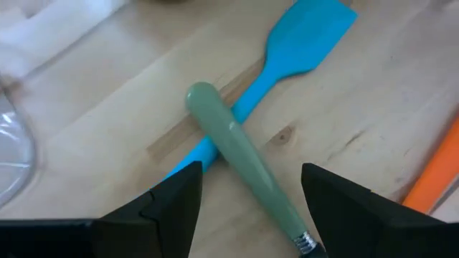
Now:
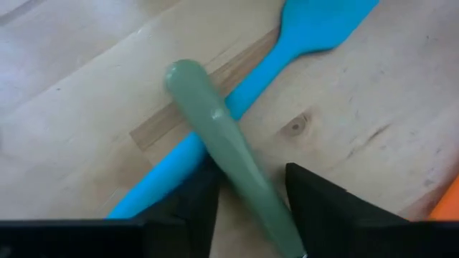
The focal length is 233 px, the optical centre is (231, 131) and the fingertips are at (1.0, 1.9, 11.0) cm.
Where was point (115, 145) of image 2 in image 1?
[134, 159]
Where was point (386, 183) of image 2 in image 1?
[363, 181]
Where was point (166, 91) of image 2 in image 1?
[185, 108]
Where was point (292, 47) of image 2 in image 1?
[276, 72]
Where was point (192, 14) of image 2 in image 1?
[195, 49]
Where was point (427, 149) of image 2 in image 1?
[396, 151]
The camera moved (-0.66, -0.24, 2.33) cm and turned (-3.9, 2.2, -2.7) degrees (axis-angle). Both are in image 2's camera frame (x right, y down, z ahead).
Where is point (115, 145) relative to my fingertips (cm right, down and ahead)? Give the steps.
Same point in image 1: (134, 159)
Lens distortion: small
Corrected for the turn = (134, 159) rotated by (3.9, -2.2, 2.7) degrees = (123, 139)
Shift in x = 123 - 115 = 8 px, too small to triangulate
Depth ≈ 10.9 cm
Right of the camera = (x - centre x) * depth / focal length = (115 - 231) * 10.9 / 233 = -5.4 cm
Down from the camera = (y - centre y) * depth / focal length = (145 - 131) * 10.9 / 233 = 0.7 cm
From the fingertips = (right, down, depth) - fingertips = (-5.4, 0.7, 10.9) - (1.0, 1.9, 11.0) = (-6.4, -1.2, -0.1) cm
Would the fingertips close on that exact spot? no
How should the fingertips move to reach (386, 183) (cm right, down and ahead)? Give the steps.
Same point in image 1: (363, 181)
Lens distortion: small
Corrected for the turn = (363, 181) rotated by (3.9, -2.2, 2.7) degrees = (348, 170)
Shift in x = 348 - 386 = -38 px
Pixels from centre = 348 - 231 = 117 px
Depth = (focal length * move right - pixels from centre * move ahead) / shift = (233 * (-0.66) - 117 * 2.33) / (-38) = (-153.78 - 272.61) / (-38) = -426.39 / (-38) = 11.2 cm
Right of the camera = (x - centre x) * depth / focal length = (386 - 231) * 11.2 / 233 = 7.5 cm
Down from the camera = (y - centre y) * depth / focal length = (183 - 131) * 11.2 / 233 = 2.5 cm
From the fingertips = (right, down, depth) - fingertips = (7.5, 2.5, 11.2) - (1.0, 1.9, 11.0) = (6.5, 0.6, 0.2) cm
Would the fingertips close on that exact spot? no
